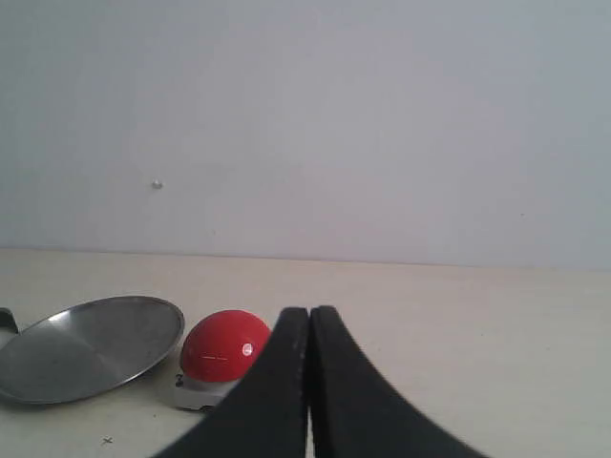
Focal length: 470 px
(1) Can you tell if the spot at (16,398) is more than 100 cm away from the camera?
Solution: No.
(2) Work out how much farther the spot at (43,134) lies from the camera than the button at (224,346) does. Measure in cm.
Solution: 36.5
(3) How do the spot at (543,364) and the spot at (301,183) compare, which is closer to the camera?
Solution: spot at (543,364)
